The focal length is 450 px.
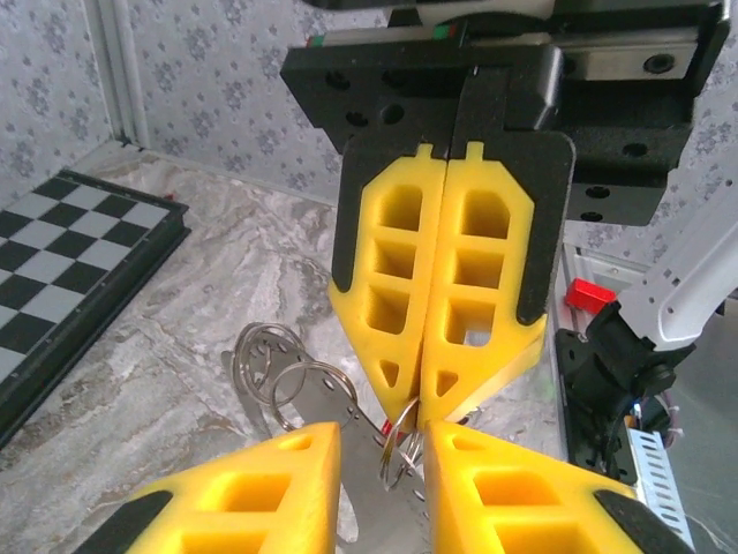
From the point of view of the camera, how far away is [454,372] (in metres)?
0.101

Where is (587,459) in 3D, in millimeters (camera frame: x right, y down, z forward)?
(226, 193, 477)

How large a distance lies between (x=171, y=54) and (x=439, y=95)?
0.733 meters

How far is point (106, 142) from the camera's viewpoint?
0.747 metres

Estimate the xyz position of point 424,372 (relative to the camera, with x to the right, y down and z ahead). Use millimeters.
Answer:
(11, 21, 103)

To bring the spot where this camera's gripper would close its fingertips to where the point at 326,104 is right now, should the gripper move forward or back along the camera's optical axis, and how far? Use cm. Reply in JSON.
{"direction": "forward", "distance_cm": 3.4}

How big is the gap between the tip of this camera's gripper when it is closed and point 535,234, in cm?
5.5

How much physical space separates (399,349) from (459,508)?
0.155 ft

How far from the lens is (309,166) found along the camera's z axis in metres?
0.780

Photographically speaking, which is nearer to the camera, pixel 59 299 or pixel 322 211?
pixel 59 299

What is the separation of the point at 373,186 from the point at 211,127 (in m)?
0.750

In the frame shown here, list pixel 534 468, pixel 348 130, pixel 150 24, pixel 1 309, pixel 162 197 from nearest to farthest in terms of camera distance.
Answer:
pixel 534 468 → pixel 348 130 → pixel 1 309 → pixel 162 197 → pixel 150 24

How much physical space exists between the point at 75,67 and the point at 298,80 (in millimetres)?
719

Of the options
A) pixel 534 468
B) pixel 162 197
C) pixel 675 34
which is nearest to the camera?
pixel 534 468

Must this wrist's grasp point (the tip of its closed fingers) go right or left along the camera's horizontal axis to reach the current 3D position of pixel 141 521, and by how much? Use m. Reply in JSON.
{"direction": "left", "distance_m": 0.032}

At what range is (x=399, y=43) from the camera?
111 millimetres

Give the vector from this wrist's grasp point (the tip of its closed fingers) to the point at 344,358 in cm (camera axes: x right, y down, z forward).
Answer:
(-3.6, 5.7, 42.5)

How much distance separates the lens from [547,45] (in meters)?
0.097

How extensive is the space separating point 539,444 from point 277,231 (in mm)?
436

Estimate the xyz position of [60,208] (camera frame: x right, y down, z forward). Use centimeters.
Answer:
(-38.0, -8.4, 54.2)

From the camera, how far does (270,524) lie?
0.190 ft

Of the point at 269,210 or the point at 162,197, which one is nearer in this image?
the point at 162,197

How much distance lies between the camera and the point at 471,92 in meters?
0.101

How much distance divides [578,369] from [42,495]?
548 millimetres

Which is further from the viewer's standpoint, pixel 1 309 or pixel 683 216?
pixel 683 216

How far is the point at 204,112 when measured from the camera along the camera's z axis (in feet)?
2.459

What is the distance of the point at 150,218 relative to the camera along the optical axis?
1.837 feet
